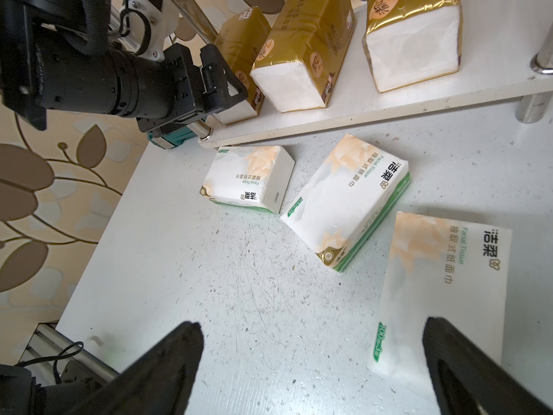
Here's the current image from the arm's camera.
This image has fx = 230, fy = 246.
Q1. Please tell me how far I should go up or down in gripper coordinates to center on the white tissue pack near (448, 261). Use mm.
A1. 40 millimeters down

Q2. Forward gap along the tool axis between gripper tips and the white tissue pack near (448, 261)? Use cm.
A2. 9.2 centimeters

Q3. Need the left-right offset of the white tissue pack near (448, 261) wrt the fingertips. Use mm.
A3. 117 millimeters to the right

